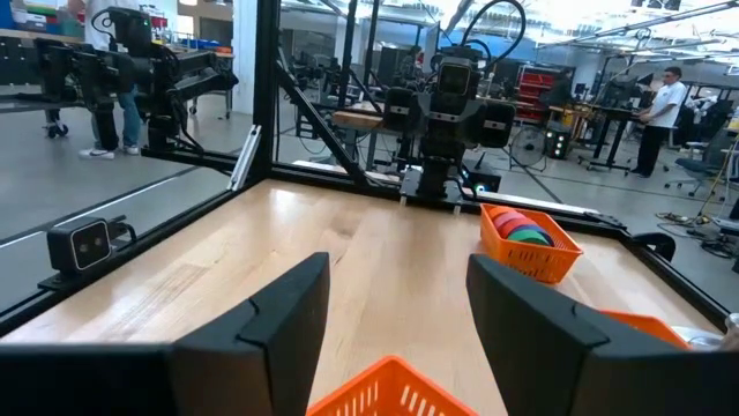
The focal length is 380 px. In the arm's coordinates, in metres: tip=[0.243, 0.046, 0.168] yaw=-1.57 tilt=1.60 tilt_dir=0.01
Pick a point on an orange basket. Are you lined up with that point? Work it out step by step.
Orange basket: pixel (388, 391)
Going straight down, the gripper lands: below the image
Offset right in the image: about 0.020 m
Offset up in the image: about 0.105 m
Image right, in the arm's axes = (cos(yaw), sin(yaw)) = (cos(-1.57), sin(-1.57)) = (0.001, -1.000)
Image up, in the arm's axes = (-sin(yaw), cos(yaw)) = (1.000, 0.001)
Move = offset right * image right + offset up * image up = 0.020 * (0.001, -1.000) + 0.105 * (1.000, 0.001) = (0.105, -0.020) m
Target = tip + move = (0.243, 0.046) + (0.105, -0.020) = (0.348, 0.026) m
Distance to move = sqrt(0.105^2 + (-0.020)^2) = 0.107 m
Lined up (within 0.02 m)? 0.107 >= 0.02, so no
